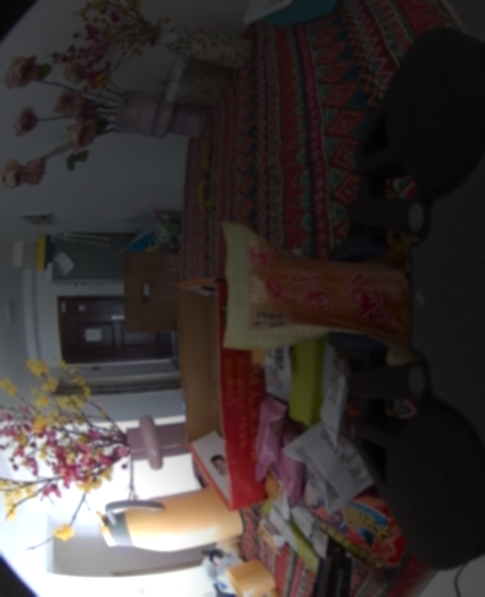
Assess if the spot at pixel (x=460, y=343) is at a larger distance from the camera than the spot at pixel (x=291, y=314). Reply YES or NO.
NO
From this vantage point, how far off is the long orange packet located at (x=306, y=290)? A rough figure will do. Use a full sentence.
From the lens, the long orange packet located at (x=306, y=290) is about 14 centimetres away.
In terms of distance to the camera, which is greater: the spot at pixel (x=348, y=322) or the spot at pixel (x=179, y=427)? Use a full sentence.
Ranking the spot at pixel (x=348, y=322) and the spot at pixel (x=179, y=427) by depth, the farther comes out as the spot at pixel (x=179, y=427).
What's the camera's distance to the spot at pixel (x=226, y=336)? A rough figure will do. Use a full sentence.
The distance from the camera to the spot at pixel (x=226, y=336) comes out to 19 centimetres.
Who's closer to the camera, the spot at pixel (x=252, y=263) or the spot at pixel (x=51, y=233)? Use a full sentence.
Of the spot at pixel (x=252, y=263) and the spot at pixel (x=51, y=233), nearest the camera position is the spot at pixel (x=252, y=263).
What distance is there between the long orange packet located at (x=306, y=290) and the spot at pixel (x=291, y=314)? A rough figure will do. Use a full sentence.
The vector from the long orange packet located at (x=306, y=290) to the spot at pixel (x=291, y=314) has a length of 2 centimetres.
